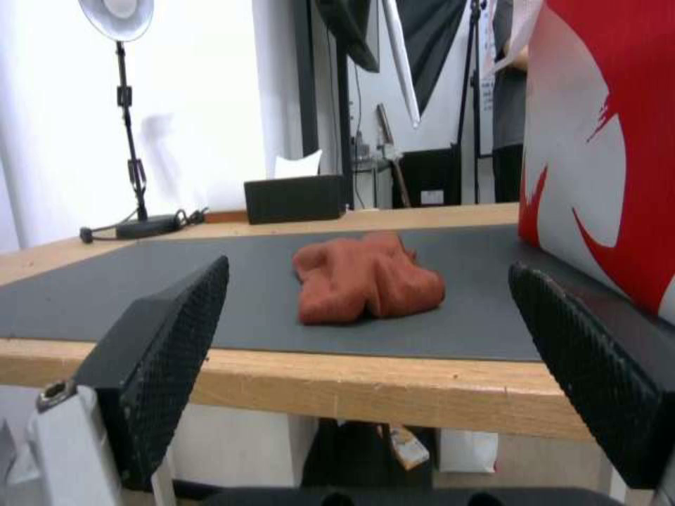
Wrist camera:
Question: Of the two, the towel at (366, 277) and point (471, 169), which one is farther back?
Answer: Point (471, 169)

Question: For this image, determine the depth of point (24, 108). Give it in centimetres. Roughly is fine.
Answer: Roughly 113 centimetres

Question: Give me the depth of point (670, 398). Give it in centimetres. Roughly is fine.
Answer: Roughly 7 centimetres

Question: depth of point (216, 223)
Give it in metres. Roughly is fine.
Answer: Roughly 0.93 metres

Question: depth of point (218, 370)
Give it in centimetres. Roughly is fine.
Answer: Roughly 24 centimetres

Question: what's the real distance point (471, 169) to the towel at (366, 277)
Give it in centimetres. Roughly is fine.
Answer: Roughly 244 centimetres

